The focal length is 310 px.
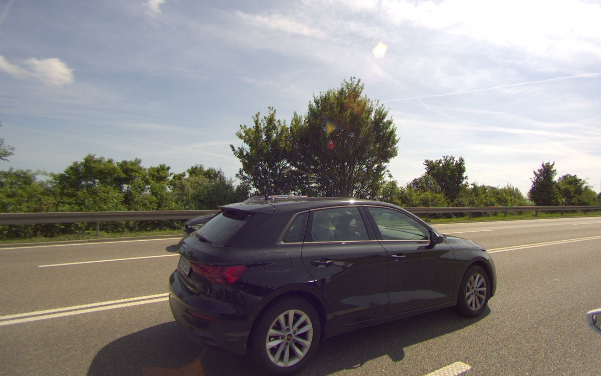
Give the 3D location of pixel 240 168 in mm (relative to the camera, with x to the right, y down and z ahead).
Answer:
(-3243, -1081, 16015)

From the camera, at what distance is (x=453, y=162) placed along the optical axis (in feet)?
80.5

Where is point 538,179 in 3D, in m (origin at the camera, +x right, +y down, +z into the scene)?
(23.26, -1.02, 30.46)

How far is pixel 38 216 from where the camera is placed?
30.2 feet

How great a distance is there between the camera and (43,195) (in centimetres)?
1154

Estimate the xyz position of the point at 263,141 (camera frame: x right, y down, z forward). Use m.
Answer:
(-2.01, -2.37, 15.55)

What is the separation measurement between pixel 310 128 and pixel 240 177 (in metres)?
4.75

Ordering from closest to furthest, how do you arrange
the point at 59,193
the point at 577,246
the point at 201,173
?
the point at 577,246, the point at 59,193, the point at 201,173

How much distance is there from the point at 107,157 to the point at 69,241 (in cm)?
558

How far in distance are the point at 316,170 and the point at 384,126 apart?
5.36 meters

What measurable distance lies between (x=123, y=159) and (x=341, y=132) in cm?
1114

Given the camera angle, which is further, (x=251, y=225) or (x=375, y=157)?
(x=375, y=157)

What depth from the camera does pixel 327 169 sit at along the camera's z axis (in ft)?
58.9

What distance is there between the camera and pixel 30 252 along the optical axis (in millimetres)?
7381

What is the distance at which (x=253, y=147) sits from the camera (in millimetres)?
16312

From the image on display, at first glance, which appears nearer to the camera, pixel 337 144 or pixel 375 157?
pixel 337 144

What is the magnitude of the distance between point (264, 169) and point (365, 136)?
6.77 metres

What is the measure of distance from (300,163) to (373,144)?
4805mm

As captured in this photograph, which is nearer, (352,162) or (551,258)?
(551,258)

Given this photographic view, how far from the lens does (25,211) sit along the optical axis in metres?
9.02

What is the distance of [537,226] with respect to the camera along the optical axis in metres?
14.8

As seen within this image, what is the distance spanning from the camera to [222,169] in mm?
15567

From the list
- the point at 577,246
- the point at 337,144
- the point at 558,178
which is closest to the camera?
the point at 577,246
